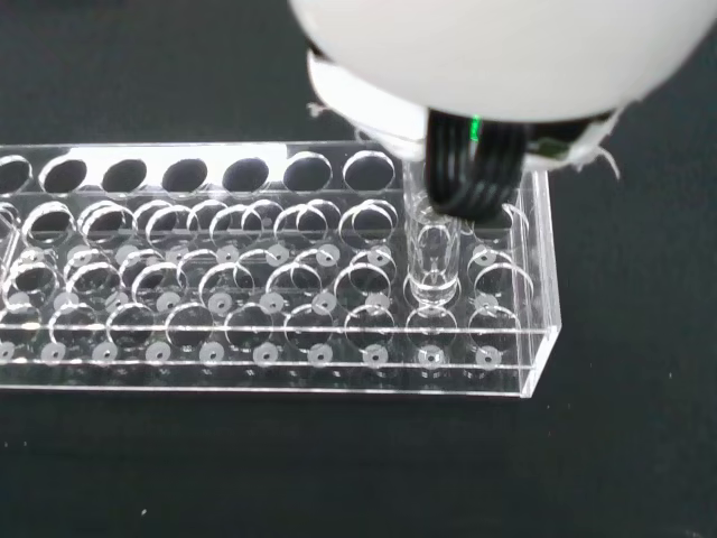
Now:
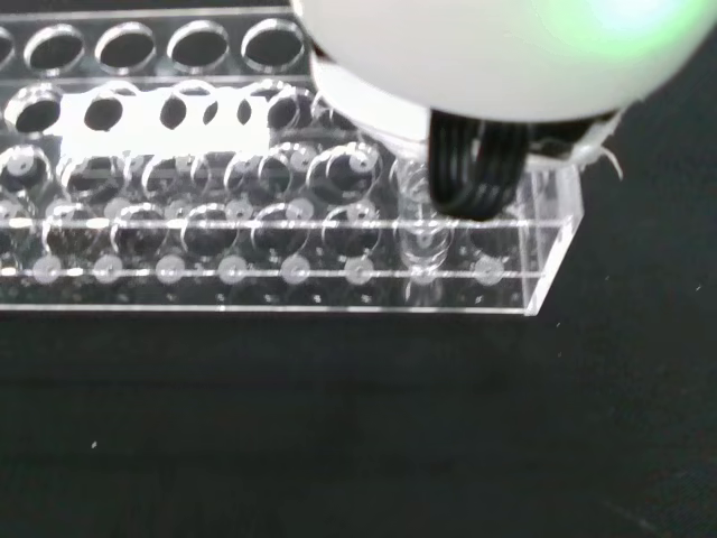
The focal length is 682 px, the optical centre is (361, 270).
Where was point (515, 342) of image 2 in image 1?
[511, 422]
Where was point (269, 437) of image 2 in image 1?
[296, 506]
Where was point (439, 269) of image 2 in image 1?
[445, 362]
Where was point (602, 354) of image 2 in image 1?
[586, 435]
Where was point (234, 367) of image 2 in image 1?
[266, 441]
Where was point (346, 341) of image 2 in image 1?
[364, 419]
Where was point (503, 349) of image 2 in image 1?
[501, 428]
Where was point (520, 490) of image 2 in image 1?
out of view
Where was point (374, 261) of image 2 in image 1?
[389, 351]
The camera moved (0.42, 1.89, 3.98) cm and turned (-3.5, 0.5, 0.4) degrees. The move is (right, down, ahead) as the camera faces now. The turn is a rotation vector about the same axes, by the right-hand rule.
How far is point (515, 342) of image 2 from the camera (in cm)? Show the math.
Same point in image 1: (511, 422)
Lens distortion: small
With the camera's turn undone = (511, 422) rotated by (3.5, -0.5, -0.4) degrees = (504, 378)
Shift in y = 378 − 342 = 36 px
Pixels from centre = 378 − 270 = 108 px
Depth = (focal length × move down − pixels from centre × move ahead) / shift = (682 × 1.89 − 108 × 3.98) / 36 = (1288.98 − 429.84) / 36 = 859.14 / 36 = 23.9 cm
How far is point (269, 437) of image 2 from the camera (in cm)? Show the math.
Same point in image 1: (296, 506)
Lens distortion: small
With the camera's turn undone = (296, 506) rotated by (3.5, -0.5, -0.4) degrees = (293, 461)
Shift in x = 293 − 269 = 24 px
Pixels from centre = 293 − 361 = -68 px
Depth = (focal length × move right − pixels from centre × move ahead) / shift = (682 × 0.42 − (-68) × 3.98) / 24 = (286.44 − (-270.64)) / 24 = 557.08 / 24 = 23.2 cm
